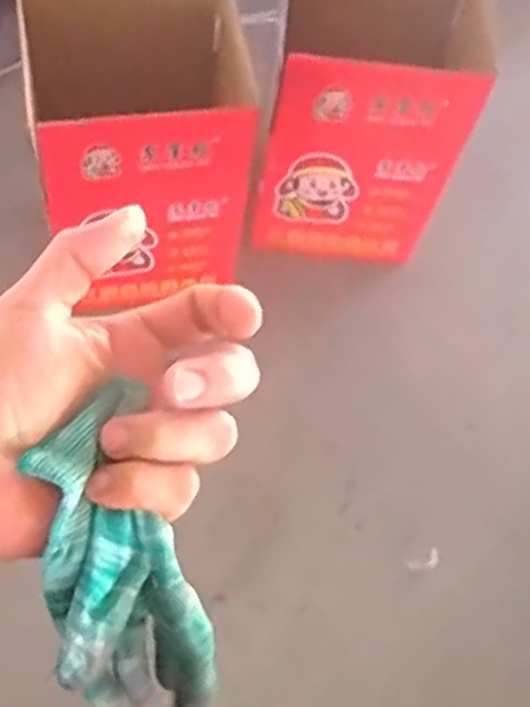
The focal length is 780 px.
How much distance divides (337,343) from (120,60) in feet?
2.35

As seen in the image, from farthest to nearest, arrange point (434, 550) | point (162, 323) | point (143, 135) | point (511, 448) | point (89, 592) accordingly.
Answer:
point (511, 448) > point (434, 550) > point (143, 135) > point (162, 323) > point (89, 592)

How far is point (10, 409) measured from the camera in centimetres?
29.2

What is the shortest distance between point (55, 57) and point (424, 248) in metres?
0.90

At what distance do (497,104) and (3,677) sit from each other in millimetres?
1552

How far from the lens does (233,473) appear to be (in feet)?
4.84

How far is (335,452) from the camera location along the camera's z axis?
156.4cm

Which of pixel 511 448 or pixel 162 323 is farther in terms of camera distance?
pixel 511 448

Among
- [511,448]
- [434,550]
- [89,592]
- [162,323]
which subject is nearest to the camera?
[89,592]

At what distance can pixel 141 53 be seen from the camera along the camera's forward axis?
5.071 ft

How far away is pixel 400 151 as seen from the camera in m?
1.56

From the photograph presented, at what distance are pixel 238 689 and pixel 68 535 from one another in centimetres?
113.7

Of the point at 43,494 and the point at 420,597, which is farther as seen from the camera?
the point at 420,597

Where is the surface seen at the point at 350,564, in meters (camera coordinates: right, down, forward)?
(0.163, 0.401, 1.465)

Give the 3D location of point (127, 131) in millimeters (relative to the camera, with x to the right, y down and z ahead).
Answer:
(-235, -373, 1344)

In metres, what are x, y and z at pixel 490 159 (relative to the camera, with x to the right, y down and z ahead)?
(0.492, -0.420, 1.806)

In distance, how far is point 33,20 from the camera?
1.38 m

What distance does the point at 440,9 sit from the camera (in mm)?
1662

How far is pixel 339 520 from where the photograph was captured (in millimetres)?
1510

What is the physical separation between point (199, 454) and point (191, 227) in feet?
4.17

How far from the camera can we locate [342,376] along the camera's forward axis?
167.7 cm

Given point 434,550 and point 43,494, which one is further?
point 434,550

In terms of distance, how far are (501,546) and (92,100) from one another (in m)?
1.19
